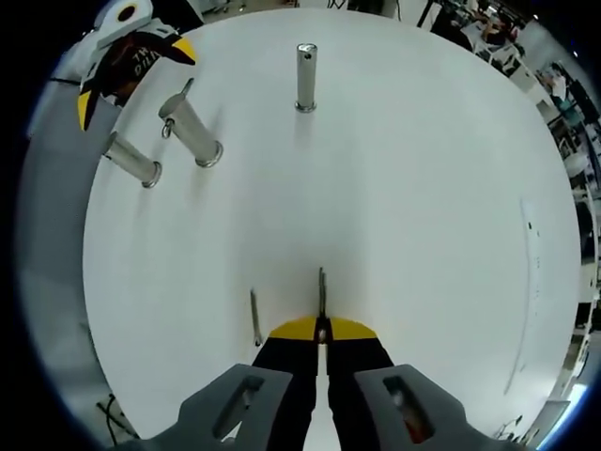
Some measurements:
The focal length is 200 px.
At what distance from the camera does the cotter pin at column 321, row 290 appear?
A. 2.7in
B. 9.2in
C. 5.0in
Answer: C.
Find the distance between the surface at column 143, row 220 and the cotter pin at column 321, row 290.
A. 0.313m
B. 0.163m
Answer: B.
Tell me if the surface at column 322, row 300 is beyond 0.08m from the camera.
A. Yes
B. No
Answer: A.
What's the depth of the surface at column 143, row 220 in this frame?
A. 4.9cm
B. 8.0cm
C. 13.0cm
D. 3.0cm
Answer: C.
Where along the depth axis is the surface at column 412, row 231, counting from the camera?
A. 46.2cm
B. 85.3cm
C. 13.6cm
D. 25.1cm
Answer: C.
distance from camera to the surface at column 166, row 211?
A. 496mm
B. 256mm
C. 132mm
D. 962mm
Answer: C.
